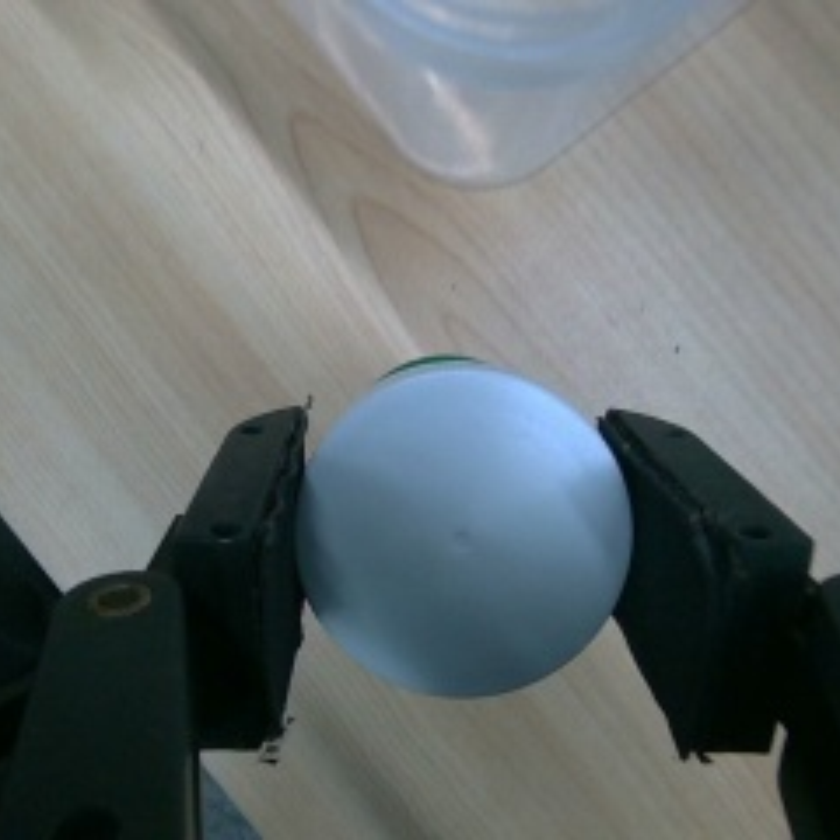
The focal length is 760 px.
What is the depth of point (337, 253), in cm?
20.4
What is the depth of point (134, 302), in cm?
20.8
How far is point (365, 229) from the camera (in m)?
0.203
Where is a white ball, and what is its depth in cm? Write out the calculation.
Pixel: (463, 519)
Opposite edges: (358, 655), (570, 408)
Span in the image = sqrt((570 - 358)^2 + (655 - 408)^2) = 326 px
Actual span: about 3.6 cm
Distance = focal length * actual span / span in the image = 760 * 3.6 / 326 = 8.4 cm
